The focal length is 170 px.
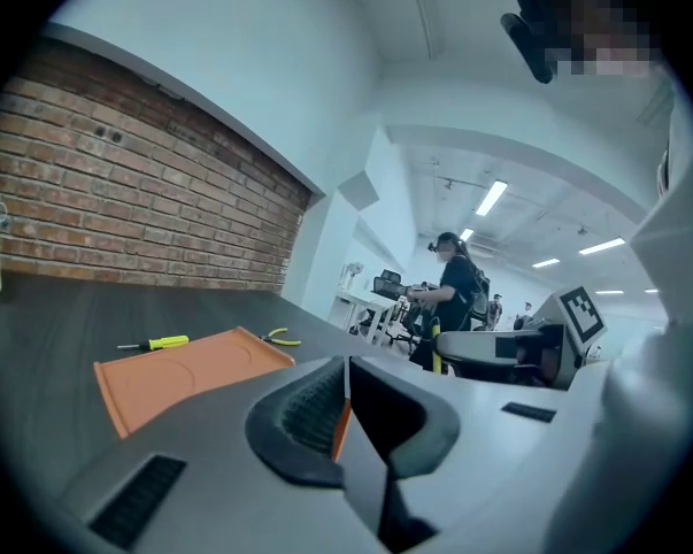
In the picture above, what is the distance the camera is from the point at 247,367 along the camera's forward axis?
0.720 feet

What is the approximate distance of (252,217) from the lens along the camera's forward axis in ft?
2.696

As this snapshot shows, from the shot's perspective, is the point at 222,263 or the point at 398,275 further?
the point at 398,275

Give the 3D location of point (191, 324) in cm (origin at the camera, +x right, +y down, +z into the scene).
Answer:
(-38.5, 12.1, 33.7)

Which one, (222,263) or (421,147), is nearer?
(222,263)

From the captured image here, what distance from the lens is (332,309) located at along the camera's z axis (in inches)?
77.06

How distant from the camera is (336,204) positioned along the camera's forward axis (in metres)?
1.124

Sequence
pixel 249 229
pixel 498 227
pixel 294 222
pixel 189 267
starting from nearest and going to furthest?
pixel 189 267
pixel 249 229
pixel 294 222
pixel 498 227

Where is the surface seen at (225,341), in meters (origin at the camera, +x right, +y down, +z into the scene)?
(-0.205, 0.112, 0.250)

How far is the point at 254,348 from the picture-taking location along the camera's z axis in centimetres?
26.7

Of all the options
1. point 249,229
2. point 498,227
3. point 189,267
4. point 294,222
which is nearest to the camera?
point 189,267

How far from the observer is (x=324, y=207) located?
3.588 feet

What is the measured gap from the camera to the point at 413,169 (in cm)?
279.4

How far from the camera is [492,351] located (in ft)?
0.405

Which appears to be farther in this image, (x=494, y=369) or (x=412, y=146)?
(x=412, y=146)

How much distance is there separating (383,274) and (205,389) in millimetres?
2845

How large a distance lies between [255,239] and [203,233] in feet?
0.944

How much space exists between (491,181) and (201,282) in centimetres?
390.1

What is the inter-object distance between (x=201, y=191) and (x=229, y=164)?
178 mm

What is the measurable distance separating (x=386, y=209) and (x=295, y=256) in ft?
5.446

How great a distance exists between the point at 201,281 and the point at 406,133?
1684 mm

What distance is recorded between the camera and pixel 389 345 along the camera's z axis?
2755 mm

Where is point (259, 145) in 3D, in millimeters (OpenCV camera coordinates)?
(-402, -608, 631)
